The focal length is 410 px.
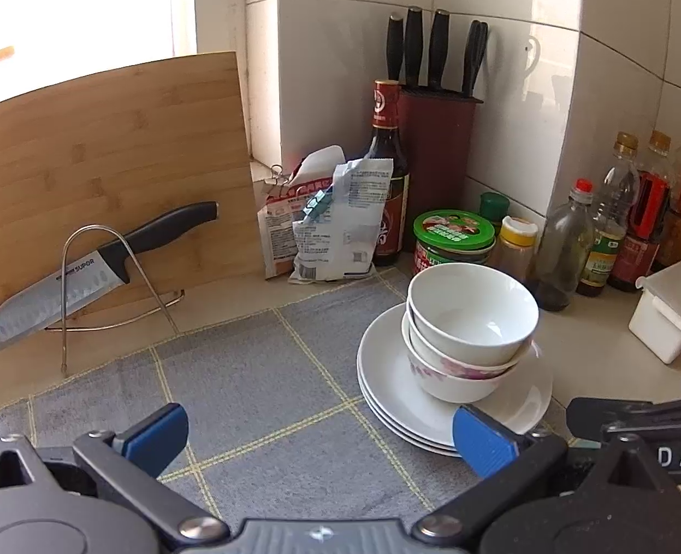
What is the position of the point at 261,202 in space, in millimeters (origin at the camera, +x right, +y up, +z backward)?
(-100, 96, -510)

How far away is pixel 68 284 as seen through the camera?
1.139 ft

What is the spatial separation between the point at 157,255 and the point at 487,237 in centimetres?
37.3

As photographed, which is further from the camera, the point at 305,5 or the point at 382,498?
the point at 305,5

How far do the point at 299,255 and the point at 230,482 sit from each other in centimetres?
28.4

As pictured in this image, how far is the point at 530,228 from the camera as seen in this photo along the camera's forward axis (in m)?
0.466

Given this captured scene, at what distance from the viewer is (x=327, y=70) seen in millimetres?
491

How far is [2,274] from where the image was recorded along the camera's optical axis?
316 mm

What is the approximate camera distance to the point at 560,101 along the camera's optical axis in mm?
406

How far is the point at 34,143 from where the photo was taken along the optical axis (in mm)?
312

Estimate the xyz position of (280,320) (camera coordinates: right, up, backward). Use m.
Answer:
(-0.067, -0.048, -0.450)

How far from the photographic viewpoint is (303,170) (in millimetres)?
508

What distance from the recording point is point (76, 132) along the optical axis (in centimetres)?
33.2

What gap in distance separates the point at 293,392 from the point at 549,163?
1.332ft

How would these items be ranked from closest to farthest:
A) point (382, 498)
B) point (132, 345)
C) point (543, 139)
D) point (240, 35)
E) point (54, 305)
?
point (382, 498) < point (54, 305) < point (132, 345) < point (543, 139) < point (240, 35)

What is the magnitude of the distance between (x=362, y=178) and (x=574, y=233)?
0.865ft

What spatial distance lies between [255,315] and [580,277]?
16.21 inches

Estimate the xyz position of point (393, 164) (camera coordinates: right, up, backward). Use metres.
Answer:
(0.065, 0.137, -0.481)

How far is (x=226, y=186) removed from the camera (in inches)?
16.19

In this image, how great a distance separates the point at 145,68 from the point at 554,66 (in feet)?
1.509

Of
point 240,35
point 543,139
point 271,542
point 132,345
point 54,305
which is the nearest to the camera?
point 271,542

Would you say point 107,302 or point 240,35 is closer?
point 107,302

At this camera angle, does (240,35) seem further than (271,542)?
Yes
